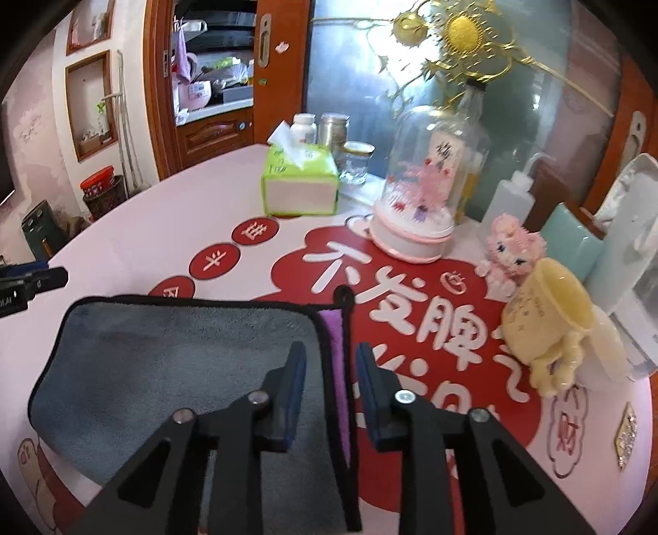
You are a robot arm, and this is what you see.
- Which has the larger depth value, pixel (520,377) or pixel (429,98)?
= pixel (429,98)
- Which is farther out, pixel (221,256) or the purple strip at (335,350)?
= pixel (221,256)
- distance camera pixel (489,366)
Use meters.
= 0.201
